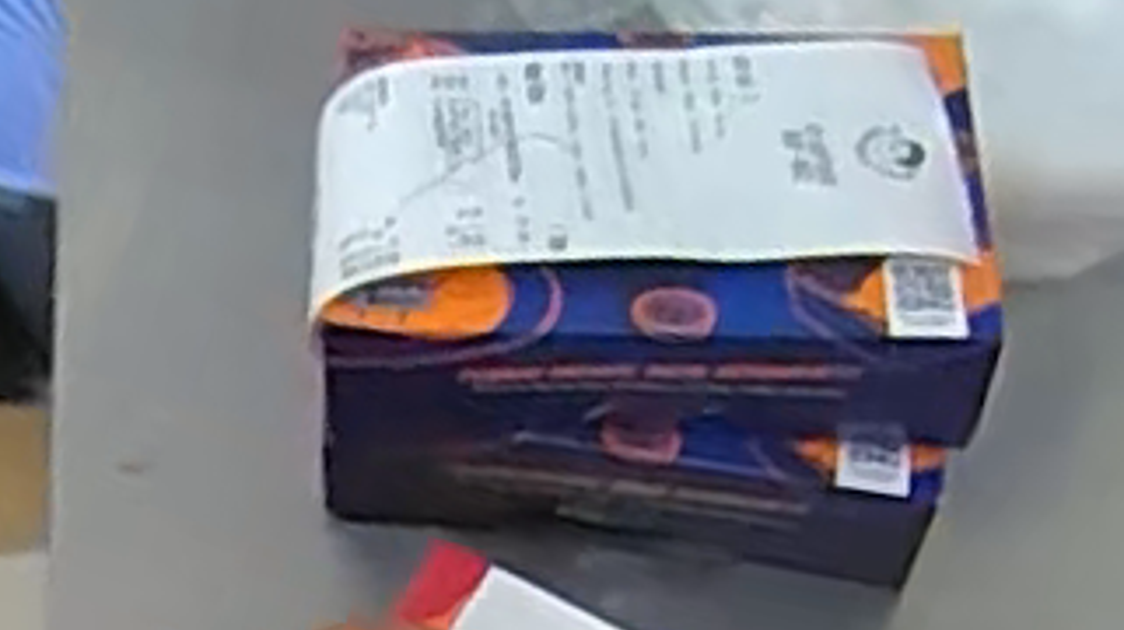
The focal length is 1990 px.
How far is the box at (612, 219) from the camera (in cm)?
54.6
